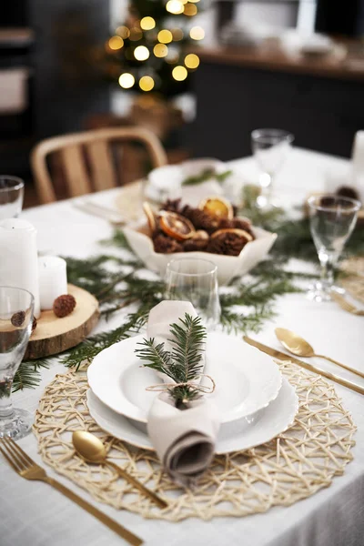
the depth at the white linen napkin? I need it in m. 1.18 m
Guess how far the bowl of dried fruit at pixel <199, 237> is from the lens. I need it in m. 1.76 m
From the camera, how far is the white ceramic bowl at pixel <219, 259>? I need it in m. 1.72 m
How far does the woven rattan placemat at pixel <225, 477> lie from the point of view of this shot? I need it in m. 1.21 m
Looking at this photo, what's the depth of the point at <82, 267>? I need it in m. 1.84 m
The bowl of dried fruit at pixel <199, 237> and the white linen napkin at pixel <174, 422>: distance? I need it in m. 0.63 m
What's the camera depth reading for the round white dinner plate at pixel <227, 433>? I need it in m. 1.26 m
